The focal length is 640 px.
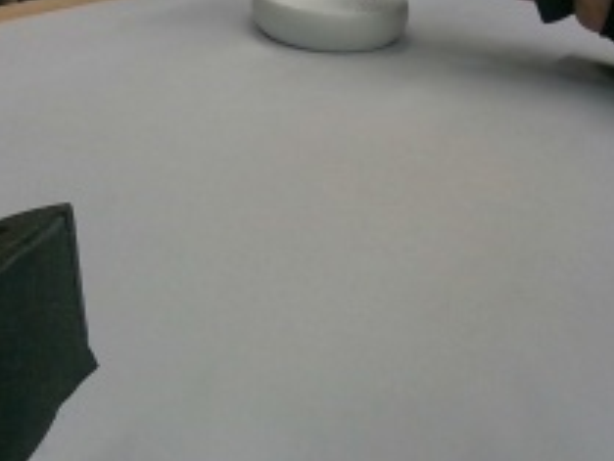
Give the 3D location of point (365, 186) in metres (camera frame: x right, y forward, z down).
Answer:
(0.028, 0.305, -0.021)

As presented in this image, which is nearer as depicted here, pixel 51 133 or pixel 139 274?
pixel 139 274

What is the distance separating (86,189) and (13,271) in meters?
0.223

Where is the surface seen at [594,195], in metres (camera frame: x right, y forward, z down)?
(0.143, 0.310, -0.018)

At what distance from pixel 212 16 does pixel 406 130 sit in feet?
0.753

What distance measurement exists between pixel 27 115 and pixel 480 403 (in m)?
0.277

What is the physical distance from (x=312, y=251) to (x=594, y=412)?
0.119m

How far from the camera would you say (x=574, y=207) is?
11.83 inches

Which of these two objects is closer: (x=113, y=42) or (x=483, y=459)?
(x=483, y=459)

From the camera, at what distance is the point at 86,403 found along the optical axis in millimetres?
196

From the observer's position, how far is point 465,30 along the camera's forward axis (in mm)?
510

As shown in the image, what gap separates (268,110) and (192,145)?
5.9cm

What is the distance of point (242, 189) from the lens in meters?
0.298

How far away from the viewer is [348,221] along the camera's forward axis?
28.1 cm

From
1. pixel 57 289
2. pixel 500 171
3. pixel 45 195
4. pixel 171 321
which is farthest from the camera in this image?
pixel 500 171

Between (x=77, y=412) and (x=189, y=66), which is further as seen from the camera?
(x=189, y=66)

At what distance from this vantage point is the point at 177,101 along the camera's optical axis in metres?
0.371

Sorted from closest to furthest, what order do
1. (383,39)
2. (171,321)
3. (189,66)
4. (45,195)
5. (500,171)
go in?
(171,321)
(45,195)
(500,171)
(189,66)
(383,39)

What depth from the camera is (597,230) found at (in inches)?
11.26

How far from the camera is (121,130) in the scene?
0.338m

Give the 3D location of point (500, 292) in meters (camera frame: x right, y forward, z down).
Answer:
(0.076, 0.247, 0.024)

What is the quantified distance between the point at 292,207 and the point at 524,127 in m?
0.166

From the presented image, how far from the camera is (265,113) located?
0.366 m
